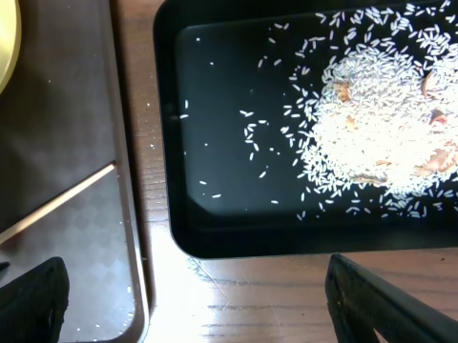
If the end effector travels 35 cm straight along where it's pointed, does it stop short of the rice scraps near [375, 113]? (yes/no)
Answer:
No
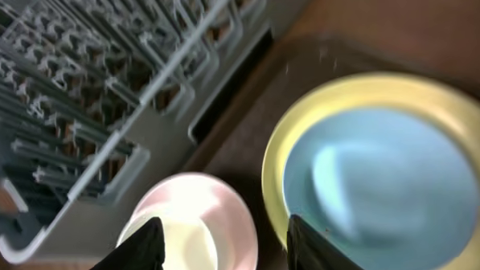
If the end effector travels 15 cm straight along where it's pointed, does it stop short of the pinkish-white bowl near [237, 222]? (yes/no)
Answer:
No
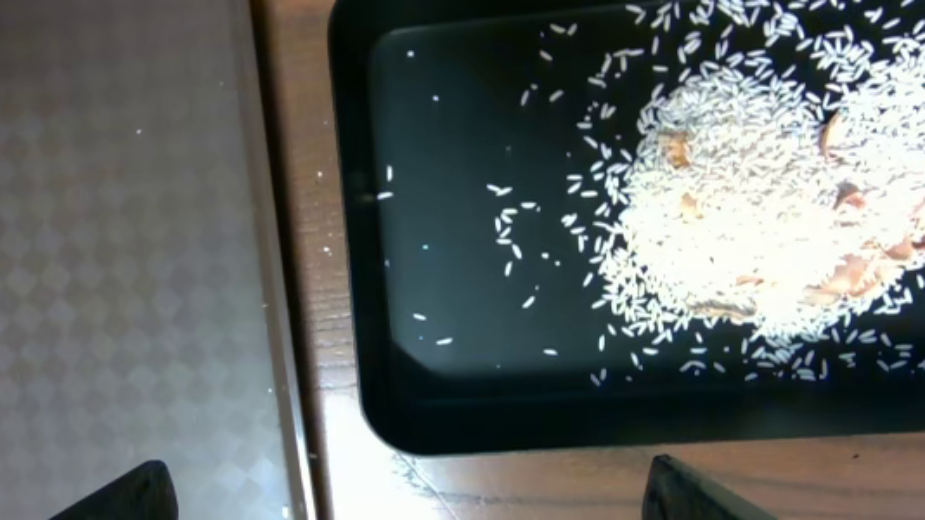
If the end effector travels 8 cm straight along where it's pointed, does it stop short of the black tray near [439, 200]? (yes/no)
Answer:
Yes
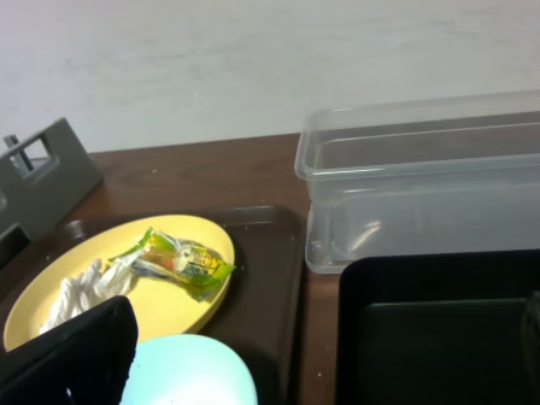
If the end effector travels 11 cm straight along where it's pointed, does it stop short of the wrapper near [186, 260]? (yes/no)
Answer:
Yes
